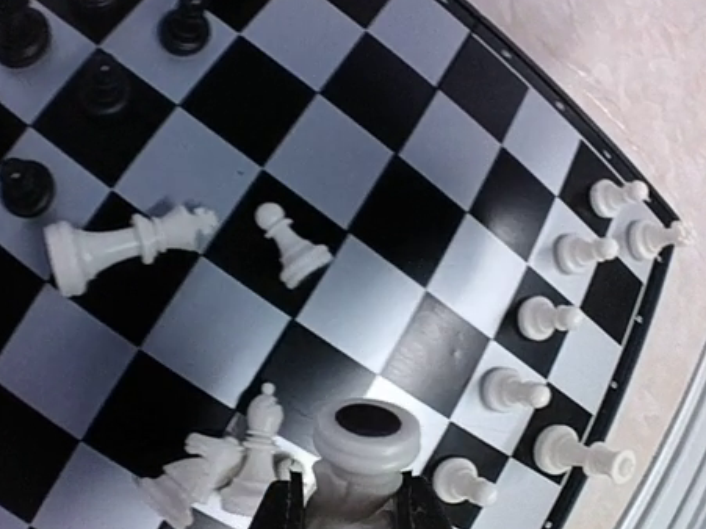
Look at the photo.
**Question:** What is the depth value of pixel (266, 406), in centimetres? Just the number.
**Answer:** 14.9

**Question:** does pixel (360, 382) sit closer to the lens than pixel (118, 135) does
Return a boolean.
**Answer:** false

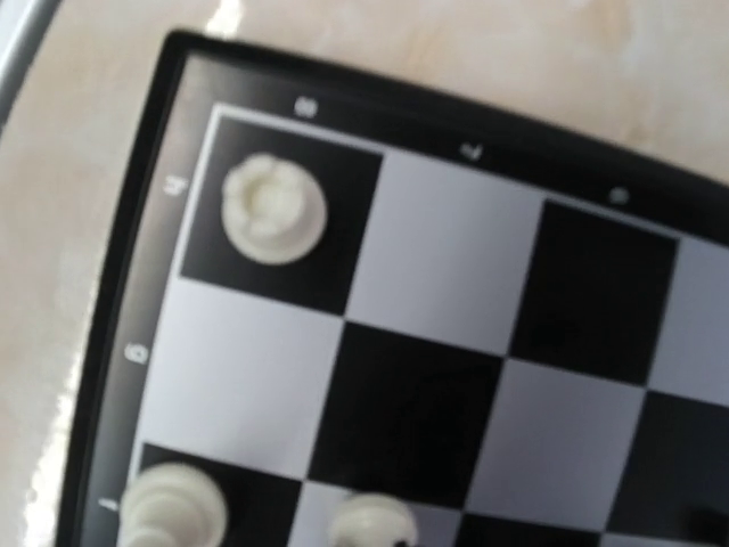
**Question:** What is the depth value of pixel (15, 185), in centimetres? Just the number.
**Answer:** 11.6

